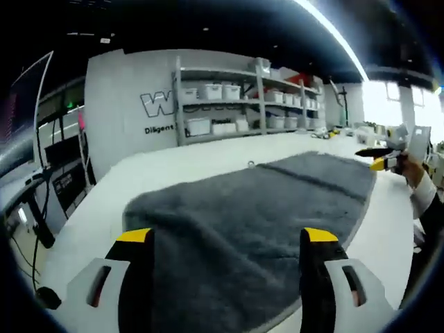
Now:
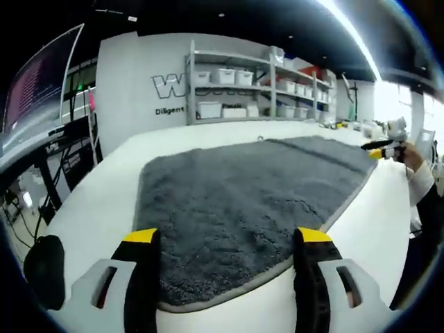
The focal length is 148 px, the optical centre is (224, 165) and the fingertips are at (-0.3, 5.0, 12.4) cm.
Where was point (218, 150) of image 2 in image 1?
[205, 183]
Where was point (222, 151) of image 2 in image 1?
[209, 184]
